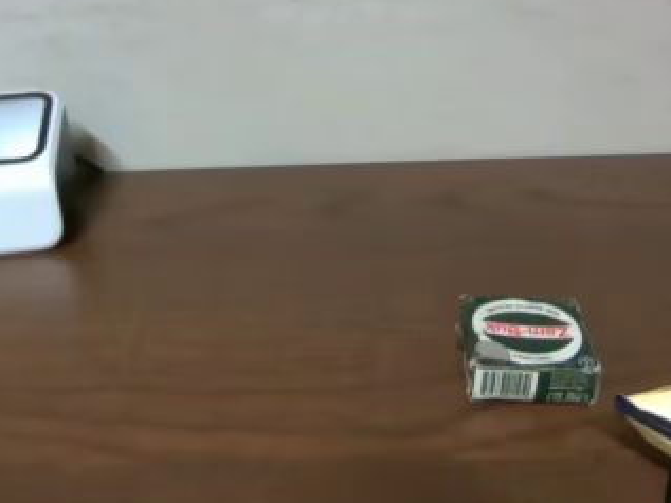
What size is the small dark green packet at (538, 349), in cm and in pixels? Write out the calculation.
Actual span ~ 6.5 cm
Endpoints: (459, 347), (593, 351)
Apparent span = sqrt((593 - 459)**2 + (351 - 347)**2) = 134 px
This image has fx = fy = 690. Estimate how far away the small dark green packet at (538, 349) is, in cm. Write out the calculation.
Depth = focal length * actual span / apparent span = 690 * 6.5 / 134 = 33.5 cm
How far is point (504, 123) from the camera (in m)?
0.579
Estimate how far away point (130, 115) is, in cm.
58.3
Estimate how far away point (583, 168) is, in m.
0.581
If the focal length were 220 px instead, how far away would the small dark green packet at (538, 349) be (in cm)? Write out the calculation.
Depth = focal length * actual span / apparent span = 220 * 6.5 / 134 = 10.7 cm
